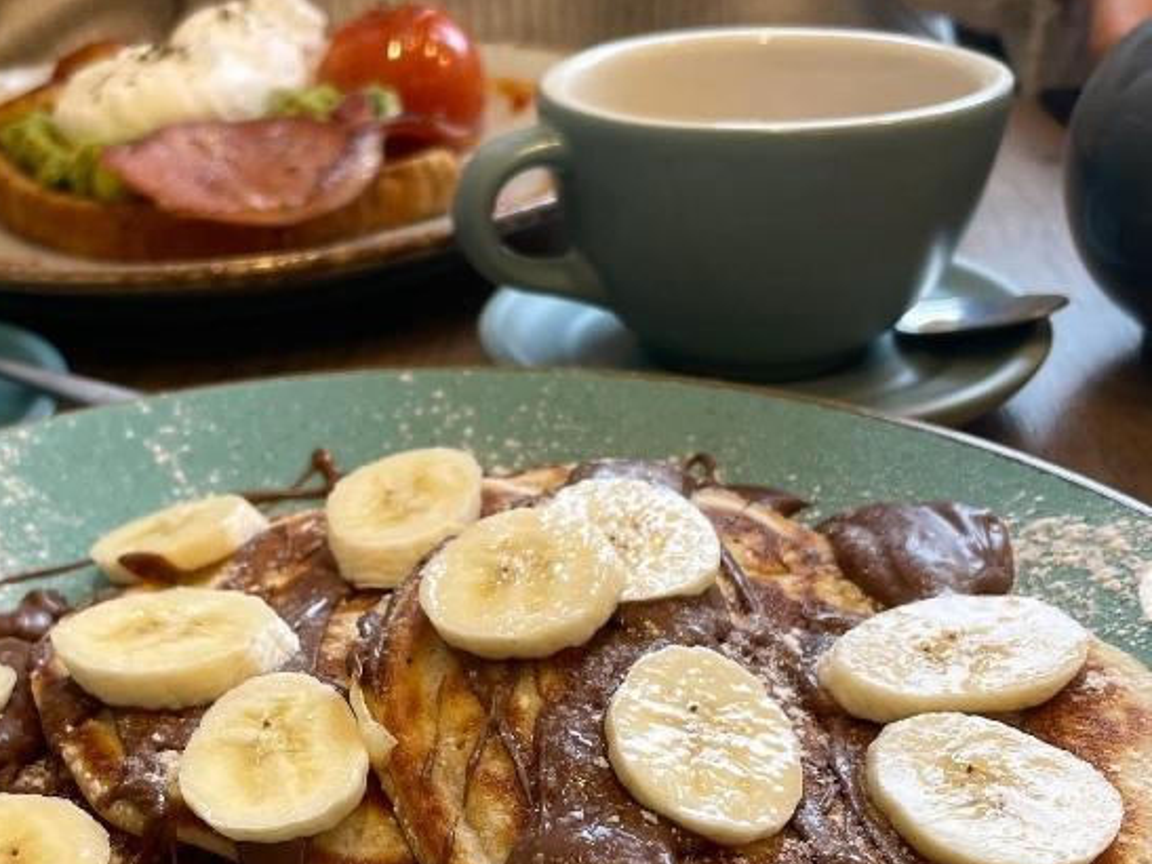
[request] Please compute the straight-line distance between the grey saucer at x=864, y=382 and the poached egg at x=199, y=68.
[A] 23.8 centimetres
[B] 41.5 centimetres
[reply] A
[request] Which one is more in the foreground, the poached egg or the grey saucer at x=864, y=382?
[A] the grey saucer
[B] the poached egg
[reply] A
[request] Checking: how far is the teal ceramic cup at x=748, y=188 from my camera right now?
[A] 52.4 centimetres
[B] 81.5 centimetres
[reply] A
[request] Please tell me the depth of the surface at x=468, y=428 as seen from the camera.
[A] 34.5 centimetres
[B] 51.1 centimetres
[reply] B
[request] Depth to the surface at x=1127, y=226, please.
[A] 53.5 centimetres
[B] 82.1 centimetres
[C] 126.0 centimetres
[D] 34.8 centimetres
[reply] A
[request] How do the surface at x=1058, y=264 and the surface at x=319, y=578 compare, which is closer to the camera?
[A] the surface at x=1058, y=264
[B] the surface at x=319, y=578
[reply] B
